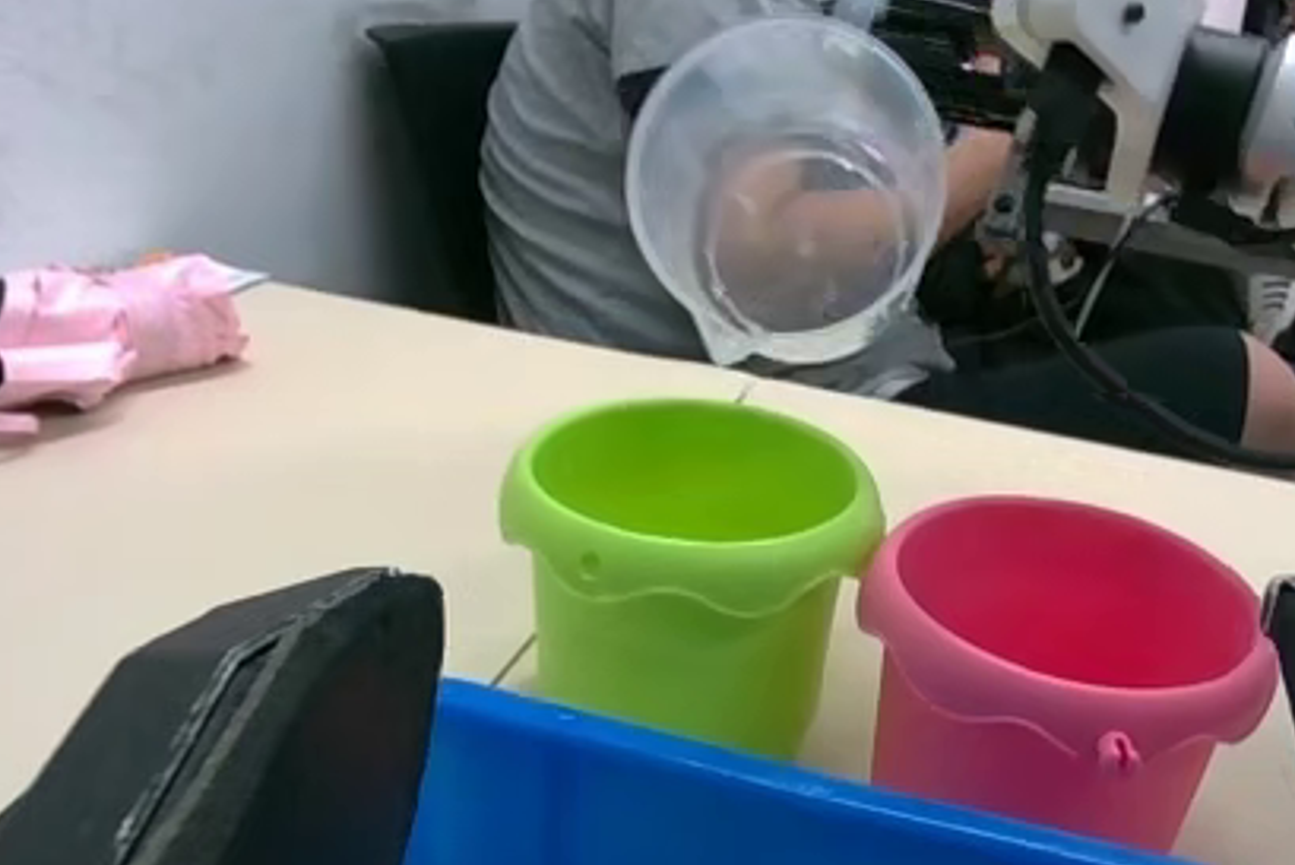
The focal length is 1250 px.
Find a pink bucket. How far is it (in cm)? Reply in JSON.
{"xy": [1081, 638], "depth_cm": 42.3}
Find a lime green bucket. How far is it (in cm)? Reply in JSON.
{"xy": [650, 543], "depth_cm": 36.8}
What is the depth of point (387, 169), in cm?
94.3
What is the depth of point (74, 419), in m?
0.632
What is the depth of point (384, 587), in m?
0.088
